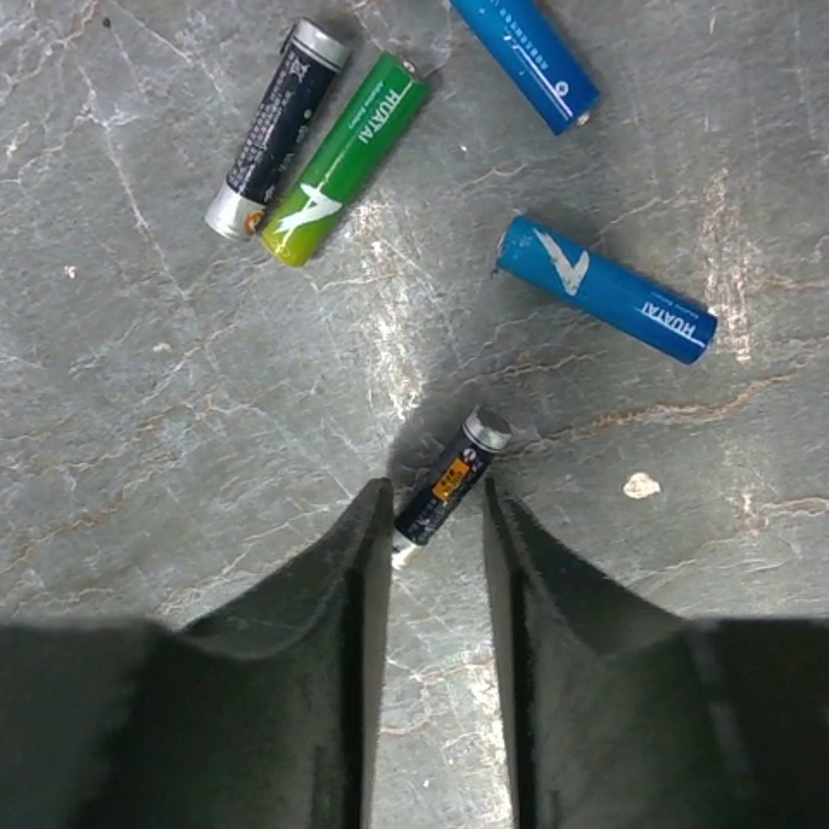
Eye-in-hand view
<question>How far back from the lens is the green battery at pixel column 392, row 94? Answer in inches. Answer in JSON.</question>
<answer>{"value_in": 4.6}</answer>
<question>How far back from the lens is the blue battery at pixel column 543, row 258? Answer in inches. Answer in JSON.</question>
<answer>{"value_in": 4.8}</answer>
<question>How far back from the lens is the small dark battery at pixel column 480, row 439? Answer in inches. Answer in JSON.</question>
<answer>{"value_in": 5.6}</answer>
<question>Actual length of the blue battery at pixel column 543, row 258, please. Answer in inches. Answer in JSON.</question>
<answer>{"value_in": 1.7}</answer>
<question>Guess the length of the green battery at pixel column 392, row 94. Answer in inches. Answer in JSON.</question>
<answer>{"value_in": 1.7}</answer>
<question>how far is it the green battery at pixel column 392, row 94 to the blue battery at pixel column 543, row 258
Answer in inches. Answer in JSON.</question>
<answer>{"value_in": 1.5}</answer>
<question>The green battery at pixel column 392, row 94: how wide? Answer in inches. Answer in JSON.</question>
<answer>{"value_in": 0.4}</answer>
